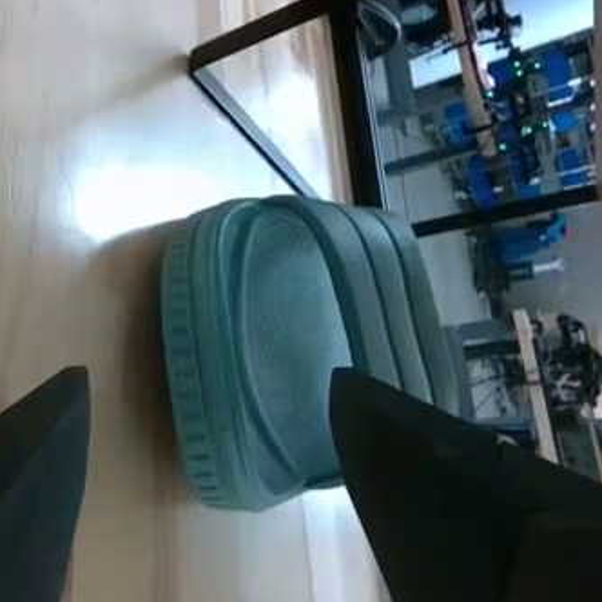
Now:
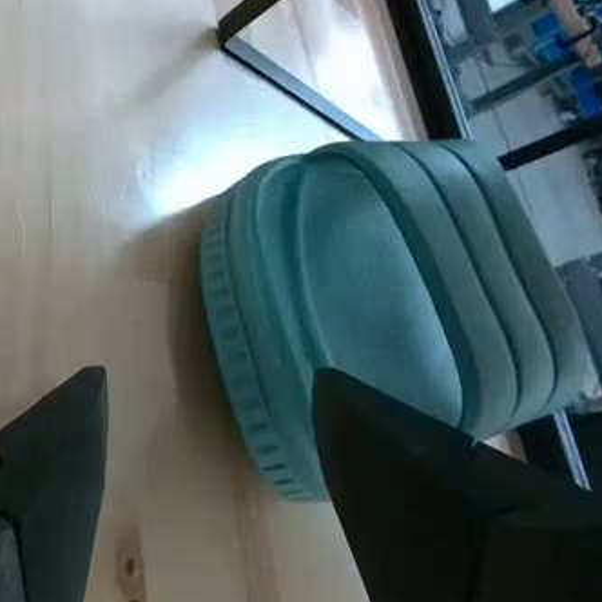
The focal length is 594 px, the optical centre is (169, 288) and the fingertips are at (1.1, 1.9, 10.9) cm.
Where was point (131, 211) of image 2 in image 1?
[102, 220]
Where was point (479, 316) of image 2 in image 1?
[384, 369]
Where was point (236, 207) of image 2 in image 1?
[201, 236]
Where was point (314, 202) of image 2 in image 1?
[258, 243]
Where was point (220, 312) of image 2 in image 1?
[175, 330]
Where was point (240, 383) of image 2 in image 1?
[185, 397]
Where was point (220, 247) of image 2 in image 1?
[183, 269]
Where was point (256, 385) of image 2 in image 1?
[200, 400]
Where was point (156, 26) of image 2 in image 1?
[144, 48]
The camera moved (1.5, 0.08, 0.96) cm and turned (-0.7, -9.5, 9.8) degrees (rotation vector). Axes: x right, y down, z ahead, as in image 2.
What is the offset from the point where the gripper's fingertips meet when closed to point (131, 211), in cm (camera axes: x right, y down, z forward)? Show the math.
Same point in image 1: (102, 220)
Lens distortion: small
With the camera's turn undone = (102, 220) rotated by (0.7, 9.5, -9.8) degrees = (189, 217)
Disparity in x = 189 - 131 = 58 px
Pixels from centre = 189 - 169 = 20 px
Depth = (focal length * move right - pixels from centre * move ahead) / disparity = (594 * 1.5 - 20 * 0.96) / 58 = (891 - 19.2) / 58 = 871.8 / 58 = 15.0 cm
Right of the camera = (x - centre x) * depth / focal length = (131 - 169) * 15.0 / 594 = -1.0 cm
Down from the camera = (y - centre y) * depth / focal length = (211 - 288) * 15.0 / 594 = -1.9 cm
From the fingertips = (right, down, depth) - fingertips = (-1.0, -1.9, 15.0) - (1.1, 1.9, 10.9) = (-2.1, -3.8, 4.1) cm
Would the fingertips close on that exact spot? no
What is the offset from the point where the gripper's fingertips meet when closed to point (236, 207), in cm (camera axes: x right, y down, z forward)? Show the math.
Same point in image 1: (201, 236)
Lens distortion: small
With the camera's turn undone = (201, 236) rotated by (0.7, 9.5, -9.8) degrees = (291, 214)
Disparity in x = 291 - 236 = 55 px
Pixels from centre = 291 - 169 = 122 px
Depth = (focal length * move right - pixels from centre * move ahead) / disparity = (594 * 1.5 - 122 * 0.96) / 55 = (891 - 117.12) / 55 = 773.88 / 55 = 14.1 cm
Right of the camera = (x - centre x) * depth / focal length = (236 - 169) * 14.1 / 594 = 1.6 cm
Down from the camera = (y - centre y) * depth / focal length = (207 - 288) * 14.1 / 594 = -1.9 cm
From the fingertips = (right, down, depth) - fingertips = (1.6, -1.9, 14.1) - (1.1, 1.9, 10.9) = (0.5, -3.8, 3.2) cm
Would the fingertips close on that exact spot? no
